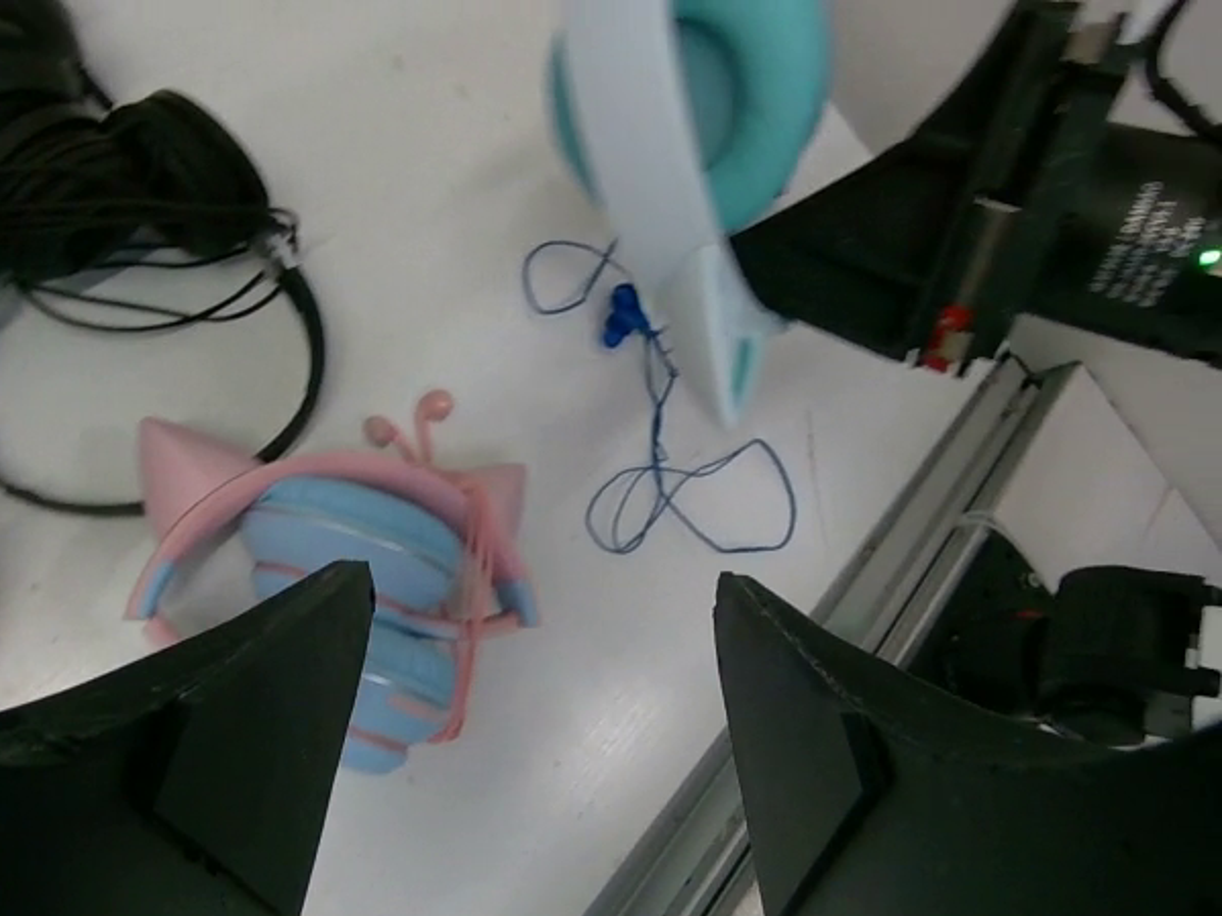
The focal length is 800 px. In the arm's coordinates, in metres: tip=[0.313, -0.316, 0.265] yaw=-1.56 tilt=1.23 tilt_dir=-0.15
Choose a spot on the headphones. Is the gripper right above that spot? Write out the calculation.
Headphones: pixel (45, 182)
Spot straight below the gripper: (327, 680)
Offset right in the picture: about -0.131 m
Offset up in the picture: about 0.167 m
Picture right, in the arm's axes = (cos(yaw), sin(yaw)) = (cos(-1.56), sin(-1.56)) = (0.011, -1.000)
Picture up, in the arm's axes = (-sin(yaw), cos(yaw)) = (1.000, 0.011)
Move = offset right * picture right + offset up * picture up = -0.131 * (0.011, -1.000) + 0.167 * (1.000, 0.011) = (0.166, 0.133) m
Target = tip + move = (0.313, -0.316) + (0.166, 0.133) = (0.479, -0.183) m
Length of the move = sqrt(0.166^2 + 0.133^2) = 0.213 m
Lined up (within 0.02 m)? 0.213 >= 0.02, so no
